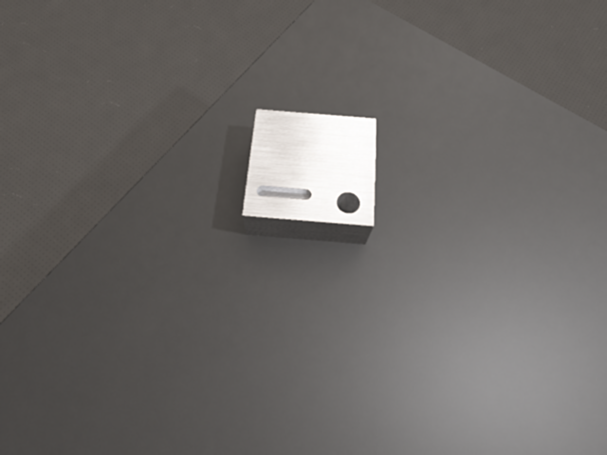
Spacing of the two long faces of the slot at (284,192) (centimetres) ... 1.2 centimeters
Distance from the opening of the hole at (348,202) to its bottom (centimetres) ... 4.2 centimeters
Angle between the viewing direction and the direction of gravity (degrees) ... 22°
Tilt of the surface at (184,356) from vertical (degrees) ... 90°
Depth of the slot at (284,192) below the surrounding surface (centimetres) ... 1.1 centimeters
